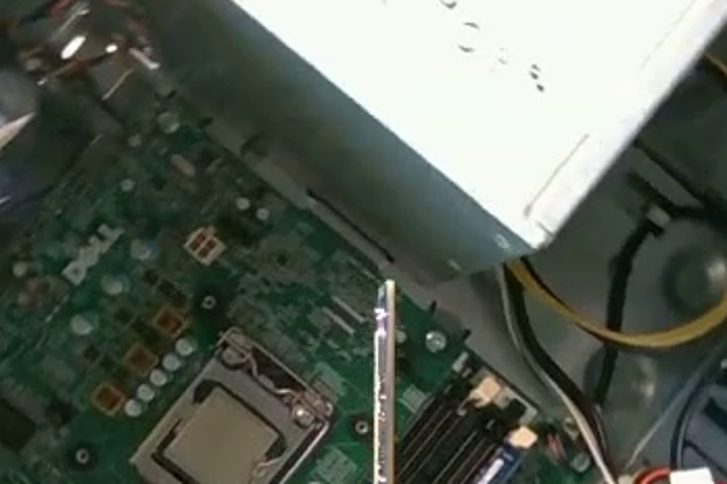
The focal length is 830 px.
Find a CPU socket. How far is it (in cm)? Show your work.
Location: (245, 424)
Endpoints: (177, 400), (284, 480)
Apparent size = √((284 - 177)² + (480 - 400)²) = 134 px
Actual size ≈ 5.0 cm
Distance from the camera = focal length × actual size / apparent size = 830 × 5.0 / 134 = 31.0 cm
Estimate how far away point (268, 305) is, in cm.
31.7
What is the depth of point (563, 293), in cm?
33.2
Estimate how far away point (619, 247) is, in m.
0.334
